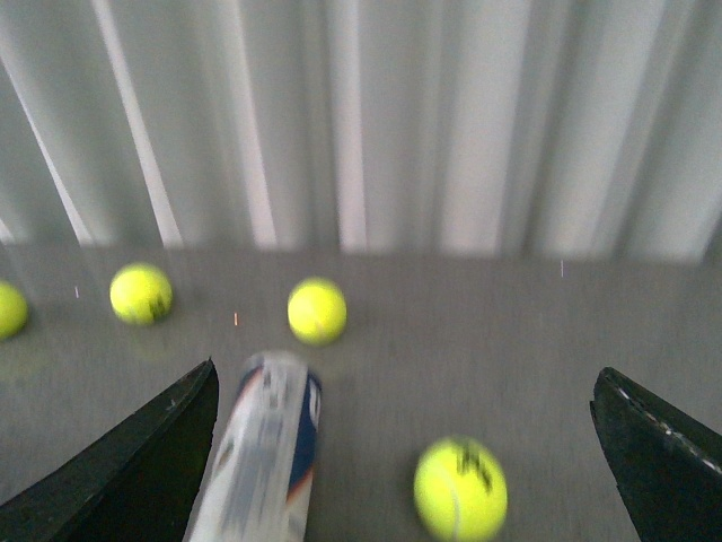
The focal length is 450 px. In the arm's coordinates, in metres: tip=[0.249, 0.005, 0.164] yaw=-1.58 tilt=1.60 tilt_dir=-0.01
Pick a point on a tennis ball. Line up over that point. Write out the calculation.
Tennis ball: pixel (459, 484)
Spot straight below the gripper: below the image
Offset right in the image: about 0.053 m
Offset up in the image: about 0.125 m
Image right, in the arm's axes = (cos(yaw), sin(yaw)) = (cos(-1.58), sin(-1.58)) = (-0.009, -1.000)
Image up, in the arm's axes = (-sin(yaw), cos(yaw)) = (1.000, -0.009)
Move = offset right * image right + offset up * image up = 0.053 * (-0.009, -1.000) + 0.125 * (1.000, -0.009) = (0.125, -0.054) m
New position = tip + move = (0.249, 0.005) + (0.125, -0.054) = (0.374, -0.049) m
Distance to move = sqrt(0.125^2 + (-0.054)^2) = 0.136 m
Lined up to begin with (within 0.02 m)? 0.136 >= 0.02, so no
